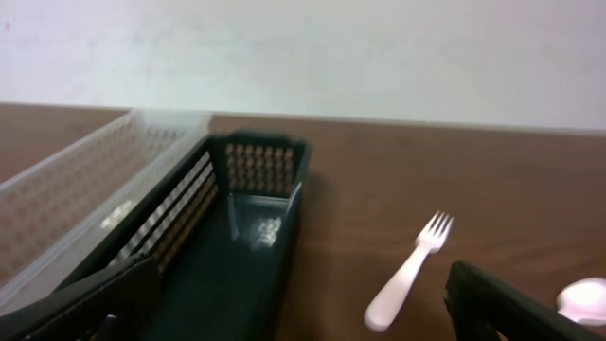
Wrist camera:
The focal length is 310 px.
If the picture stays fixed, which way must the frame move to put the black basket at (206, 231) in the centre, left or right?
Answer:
left
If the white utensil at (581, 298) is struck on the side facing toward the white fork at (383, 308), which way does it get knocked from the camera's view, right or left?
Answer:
right
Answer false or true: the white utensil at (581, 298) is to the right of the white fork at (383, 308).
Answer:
true
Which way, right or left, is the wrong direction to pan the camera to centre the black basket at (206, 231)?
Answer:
right
